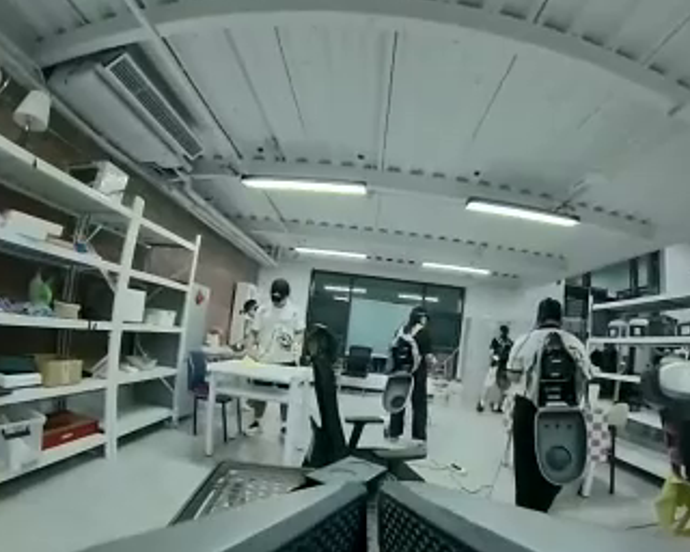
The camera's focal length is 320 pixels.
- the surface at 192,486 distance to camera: 1.79 m
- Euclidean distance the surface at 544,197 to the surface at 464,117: 1.55 m
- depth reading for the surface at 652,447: 2.35 m
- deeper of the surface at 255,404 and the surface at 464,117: the surface at 255,404
